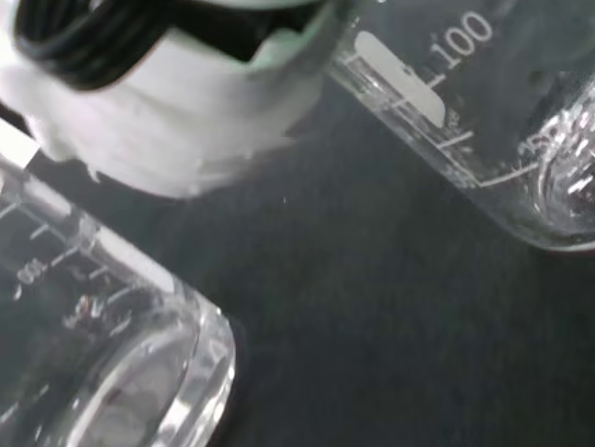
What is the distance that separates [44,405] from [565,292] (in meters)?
0.104

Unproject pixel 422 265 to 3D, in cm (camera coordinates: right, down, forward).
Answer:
(2.5, 0.9, 16.9)

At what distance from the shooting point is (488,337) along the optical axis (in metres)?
0.142

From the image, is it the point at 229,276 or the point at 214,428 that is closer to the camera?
the point at 214,428

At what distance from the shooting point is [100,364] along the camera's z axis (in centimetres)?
17.7

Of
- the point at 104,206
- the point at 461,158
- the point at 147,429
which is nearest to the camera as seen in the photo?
the point at 461,158

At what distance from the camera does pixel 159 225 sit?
0.291m

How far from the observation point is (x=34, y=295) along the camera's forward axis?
17.0 centimetres

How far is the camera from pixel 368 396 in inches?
6.06

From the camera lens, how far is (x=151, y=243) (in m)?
0.285

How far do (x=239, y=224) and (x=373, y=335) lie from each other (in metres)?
0.090

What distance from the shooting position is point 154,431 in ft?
0.589

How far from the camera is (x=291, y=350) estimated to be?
0.182 metres

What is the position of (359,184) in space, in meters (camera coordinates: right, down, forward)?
(0.016, -0.010, 0.210)

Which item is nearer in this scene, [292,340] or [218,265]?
[292,340]

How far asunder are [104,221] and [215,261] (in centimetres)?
11.3

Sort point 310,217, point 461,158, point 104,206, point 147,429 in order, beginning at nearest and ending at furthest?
point 461,158 < point 147,429 < point 310,217 < point 104,206

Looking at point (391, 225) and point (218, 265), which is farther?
point (218, 265)

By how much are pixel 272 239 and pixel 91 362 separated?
6.5cm

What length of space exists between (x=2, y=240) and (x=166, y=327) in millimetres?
39

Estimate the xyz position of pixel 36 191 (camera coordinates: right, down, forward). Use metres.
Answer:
(-0.053, -0.007, 0.177)

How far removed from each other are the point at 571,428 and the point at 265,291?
10.3cm

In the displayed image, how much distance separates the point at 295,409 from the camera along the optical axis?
0.548 feet
